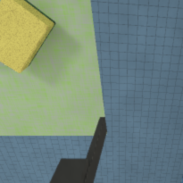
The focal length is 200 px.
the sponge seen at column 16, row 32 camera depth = 13.7 in
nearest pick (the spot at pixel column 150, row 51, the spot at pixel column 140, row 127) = The spot at pixel column 150, row 51
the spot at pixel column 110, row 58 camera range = 14.4 in
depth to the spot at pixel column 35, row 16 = 12.9 in
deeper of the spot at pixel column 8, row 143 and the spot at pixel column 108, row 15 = The spot at pixel column 8, row 143
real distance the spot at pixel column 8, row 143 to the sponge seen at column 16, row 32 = 11.4 in
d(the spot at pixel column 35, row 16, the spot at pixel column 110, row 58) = 5.0 in
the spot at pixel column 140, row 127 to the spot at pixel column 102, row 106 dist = 3.8 in
